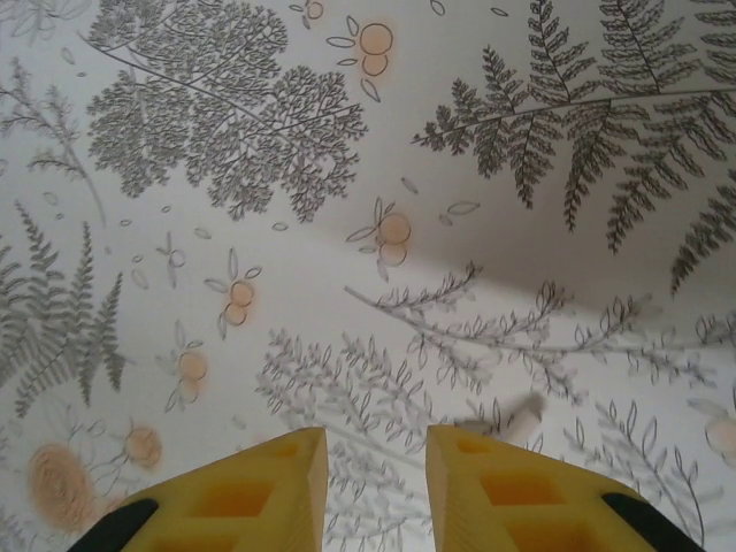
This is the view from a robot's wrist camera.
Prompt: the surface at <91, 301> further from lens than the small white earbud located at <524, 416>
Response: yes

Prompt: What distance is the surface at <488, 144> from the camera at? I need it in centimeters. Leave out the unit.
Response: 13.2

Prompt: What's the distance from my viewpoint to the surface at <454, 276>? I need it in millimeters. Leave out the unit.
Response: 137

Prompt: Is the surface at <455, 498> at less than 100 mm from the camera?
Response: yes

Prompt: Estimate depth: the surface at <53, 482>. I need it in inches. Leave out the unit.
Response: 8.0

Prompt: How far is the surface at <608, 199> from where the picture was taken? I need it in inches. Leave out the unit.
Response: 4.8

